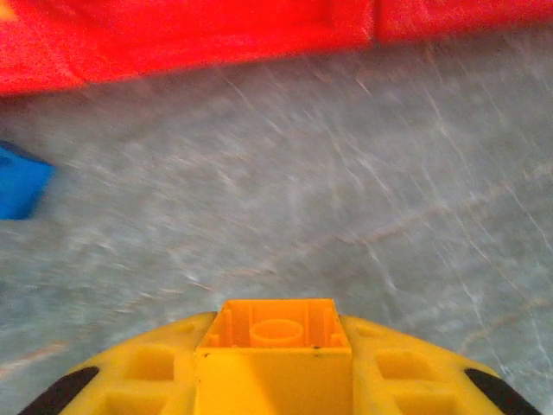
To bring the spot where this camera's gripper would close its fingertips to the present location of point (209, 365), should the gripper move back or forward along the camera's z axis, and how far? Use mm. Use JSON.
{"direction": "back", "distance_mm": 31}

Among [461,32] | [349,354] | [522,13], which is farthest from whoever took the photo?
[461,32]

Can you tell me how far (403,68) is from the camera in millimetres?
149

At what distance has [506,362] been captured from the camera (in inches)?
5.31

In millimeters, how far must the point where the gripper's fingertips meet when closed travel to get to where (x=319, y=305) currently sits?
14

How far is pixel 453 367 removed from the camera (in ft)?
0.21

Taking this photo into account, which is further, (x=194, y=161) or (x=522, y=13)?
(x=194, y=161)

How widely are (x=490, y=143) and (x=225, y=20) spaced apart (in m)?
0.12

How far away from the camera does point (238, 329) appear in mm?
84

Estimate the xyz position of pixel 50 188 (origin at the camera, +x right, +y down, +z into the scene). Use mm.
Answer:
(-118, -8, 172)

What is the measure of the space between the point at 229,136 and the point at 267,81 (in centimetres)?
3.1

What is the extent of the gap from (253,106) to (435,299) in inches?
4.61

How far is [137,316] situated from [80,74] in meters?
0.11

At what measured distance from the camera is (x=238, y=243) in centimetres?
15.5

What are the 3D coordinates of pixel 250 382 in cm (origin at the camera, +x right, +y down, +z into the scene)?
(-0.5, 3.2, 6.1)

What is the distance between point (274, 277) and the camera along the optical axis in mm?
152

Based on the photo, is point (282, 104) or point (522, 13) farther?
point (282, 104)

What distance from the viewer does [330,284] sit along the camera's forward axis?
0.15 metres

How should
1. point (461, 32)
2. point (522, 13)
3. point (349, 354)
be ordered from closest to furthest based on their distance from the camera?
1. point (349, 354)
2. point (522, 13)
3. point (461, 32)

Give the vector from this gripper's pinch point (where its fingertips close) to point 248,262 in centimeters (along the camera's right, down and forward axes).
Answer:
(-1.5, -0.9, 6.1)

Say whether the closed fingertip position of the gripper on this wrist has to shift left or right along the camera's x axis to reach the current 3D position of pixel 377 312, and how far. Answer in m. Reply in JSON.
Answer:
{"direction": "right", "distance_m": 0.041}

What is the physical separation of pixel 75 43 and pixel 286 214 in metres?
0.11

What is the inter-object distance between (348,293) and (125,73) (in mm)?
131

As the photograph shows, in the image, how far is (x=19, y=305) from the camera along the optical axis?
0.17 metres

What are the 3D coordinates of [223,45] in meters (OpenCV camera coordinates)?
(-0.022, -0.061, 0.128)

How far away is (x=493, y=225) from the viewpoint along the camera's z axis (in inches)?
5.48

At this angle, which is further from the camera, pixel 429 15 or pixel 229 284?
pixel 229 284
